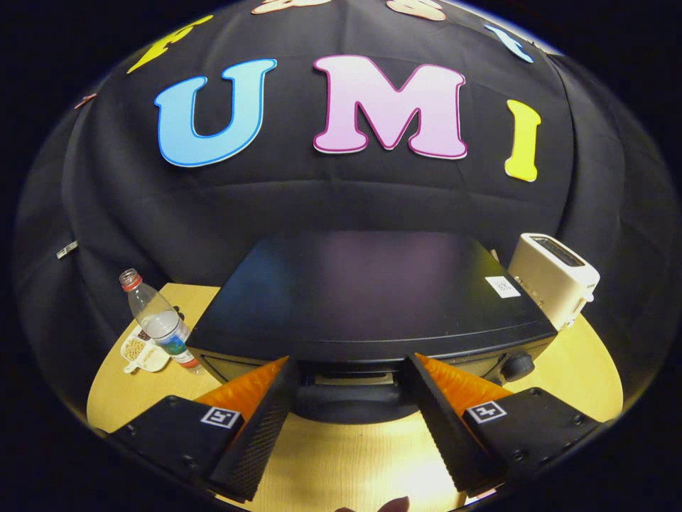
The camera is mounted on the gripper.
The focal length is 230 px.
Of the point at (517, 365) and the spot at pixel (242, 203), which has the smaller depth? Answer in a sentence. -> The point at (517, 365) is closer to the camera.
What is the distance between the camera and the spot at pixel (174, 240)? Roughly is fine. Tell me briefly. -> About 0.48 m.
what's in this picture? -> A fisheye view from a gripper facing a black, boxy appliance on a wooden table, with a clear plastic bottle on the left, a white toaster on the right and a black cloth with colorful letters behind.
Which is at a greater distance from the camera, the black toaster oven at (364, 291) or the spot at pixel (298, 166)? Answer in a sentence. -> That's the spot at pixel (298, 166).
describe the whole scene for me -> Two black and orange gripper fingers with printed markers reach toward a black, oven-like box on a light wooden table. A clear bottle with a red cap stands to the left of the box, near a small pale item, and a cream-white toaster sits to the right. A black cloth hangs behind everything, with big colorful letters including a blue U, a pink M and a yellow I.
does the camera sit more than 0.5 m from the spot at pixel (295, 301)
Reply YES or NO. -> NO.
